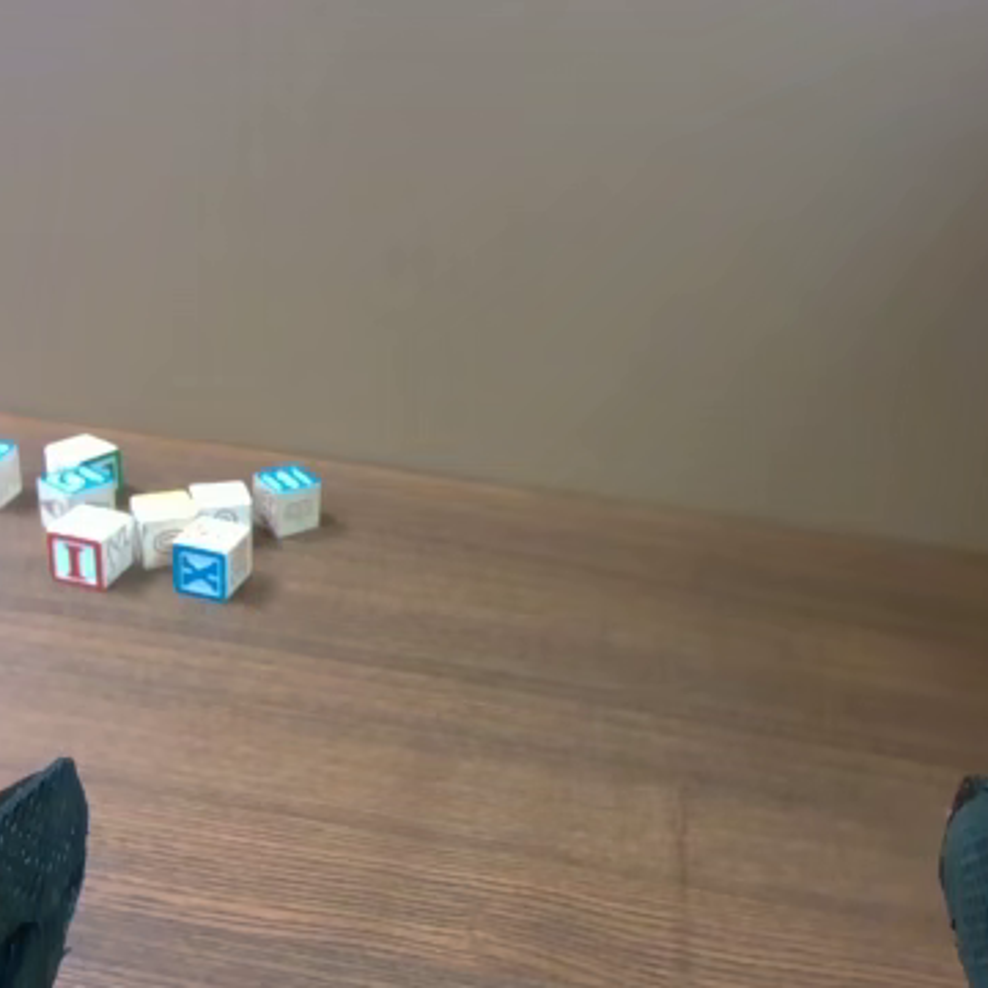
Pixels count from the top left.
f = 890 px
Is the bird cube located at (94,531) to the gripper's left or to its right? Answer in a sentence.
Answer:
To bring the tool in line with the bird cube located at (94,531), nudge it left.
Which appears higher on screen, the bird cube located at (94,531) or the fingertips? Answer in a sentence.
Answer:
The bird cube located at (94,531) is higher in the shot.
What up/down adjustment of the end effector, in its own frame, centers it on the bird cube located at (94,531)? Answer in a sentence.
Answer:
The up/down offset of the bird cube located at (94,531) from the tool axis, in the tool frame, is 5.3 inches down.
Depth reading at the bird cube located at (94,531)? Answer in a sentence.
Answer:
The photo places the bird cube located at (94,531) at a depth of 17.7 inches.
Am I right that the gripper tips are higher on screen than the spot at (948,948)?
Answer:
Yes.
